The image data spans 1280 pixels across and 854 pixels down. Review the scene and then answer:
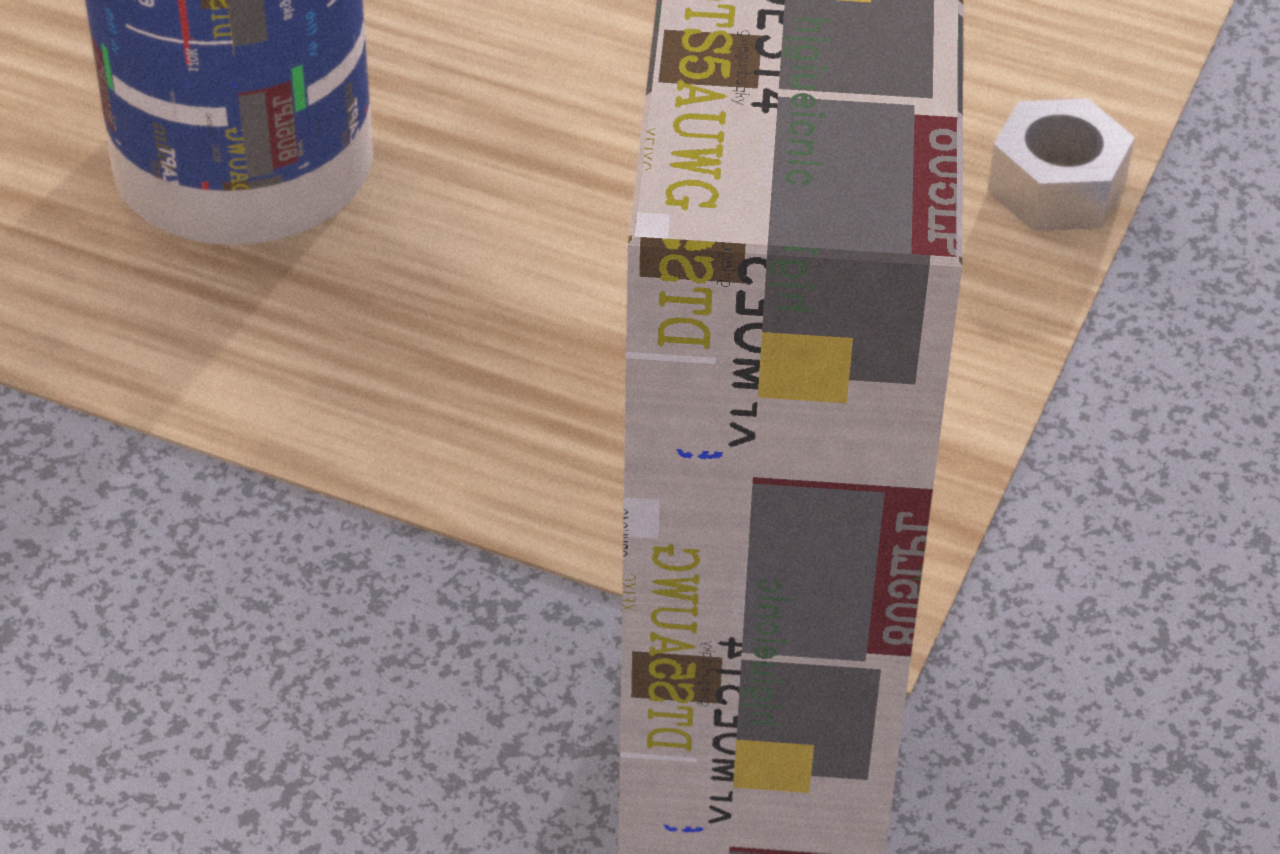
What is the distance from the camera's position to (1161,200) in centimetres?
61.4

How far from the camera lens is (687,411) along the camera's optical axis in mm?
368

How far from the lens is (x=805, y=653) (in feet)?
1.317

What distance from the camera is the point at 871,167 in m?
0.357

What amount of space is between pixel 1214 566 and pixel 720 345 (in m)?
0.213

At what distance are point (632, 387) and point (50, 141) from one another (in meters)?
0.289

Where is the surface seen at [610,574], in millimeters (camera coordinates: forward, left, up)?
(540, 5, -27)

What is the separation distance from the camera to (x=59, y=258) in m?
0.595

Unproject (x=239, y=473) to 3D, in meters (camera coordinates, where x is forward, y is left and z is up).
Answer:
(0.557, 0.077, -0.009)

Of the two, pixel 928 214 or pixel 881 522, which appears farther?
pixel 881 522

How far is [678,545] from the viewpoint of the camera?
0.387 meters

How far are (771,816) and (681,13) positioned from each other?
0.124 meters

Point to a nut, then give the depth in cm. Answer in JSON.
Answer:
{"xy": [1065, 143], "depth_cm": 61.5}

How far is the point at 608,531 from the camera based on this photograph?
54.7 centimetres

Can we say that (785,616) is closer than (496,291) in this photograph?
Yes

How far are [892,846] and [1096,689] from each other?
0.052 metres

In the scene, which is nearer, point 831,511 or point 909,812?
point 831,511

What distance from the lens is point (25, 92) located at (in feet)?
2.069
